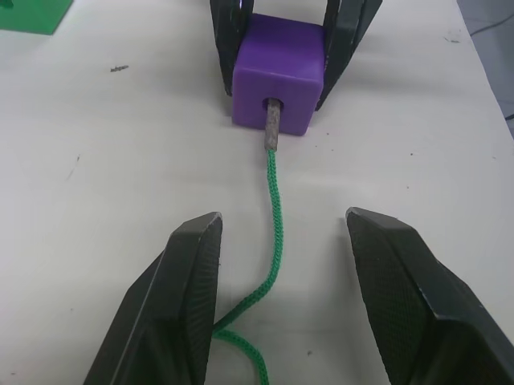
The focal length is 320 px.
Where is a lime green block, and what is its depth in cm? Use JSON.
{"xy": [36, 16], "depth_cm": 13.5}
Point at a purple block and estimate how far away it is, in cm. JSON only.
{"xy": [281, 58], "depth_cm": 10.0}
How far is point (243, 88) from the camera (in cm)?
10.2
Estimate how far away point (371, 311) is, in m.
0.077
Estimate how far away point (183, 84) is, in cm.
12.8
